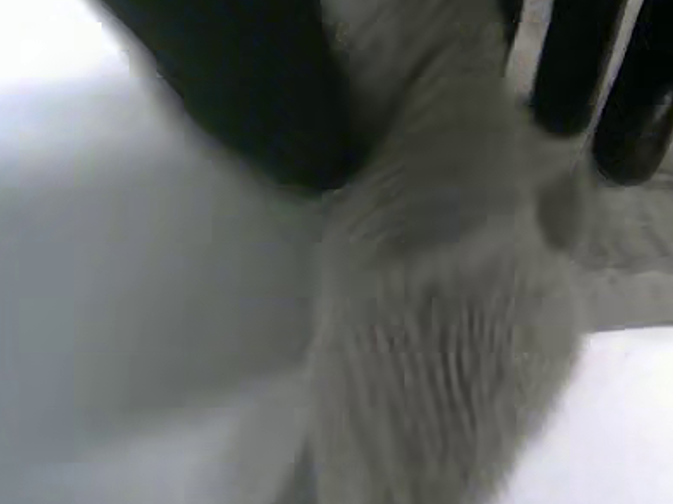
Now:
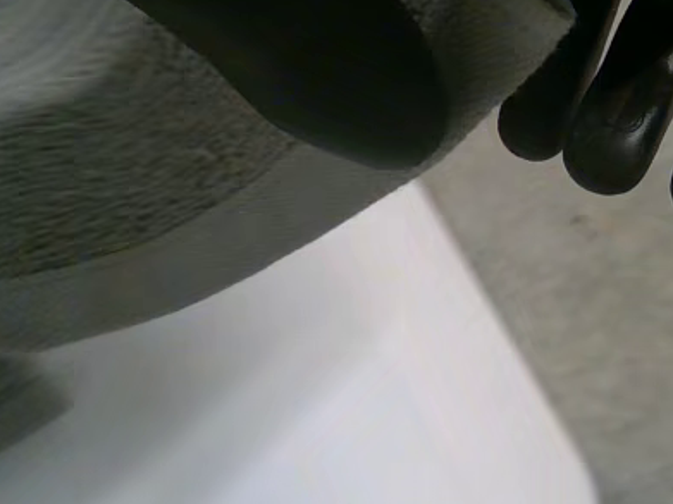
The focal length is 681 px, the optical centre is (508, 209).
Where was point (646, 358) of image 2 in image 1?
out of view
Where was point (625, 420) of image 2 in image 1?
out of view
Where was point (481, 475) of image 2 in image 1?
out of view
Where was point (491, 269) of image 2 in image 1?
out of view
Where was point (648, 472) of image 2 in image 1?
out of view
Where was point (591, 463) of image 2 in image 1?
out of view
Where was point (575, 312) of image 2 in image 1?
out of view
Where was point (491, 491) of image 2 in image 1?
out of view
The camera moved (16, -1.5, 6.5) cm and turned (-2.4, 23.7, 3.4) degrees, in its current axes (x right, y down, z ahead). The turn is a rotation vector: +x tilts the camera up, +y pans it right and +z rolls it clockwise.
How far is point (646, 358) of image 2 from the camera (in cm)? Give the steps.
Match in image 1: out of view, so can't triangulate
Estimated depth ≈ 57.9 cm
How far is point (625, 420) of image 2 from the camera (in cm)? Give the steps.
Match in image 1: out of view, so can't triangulate
Estimated depth ≈ 59.9 cm
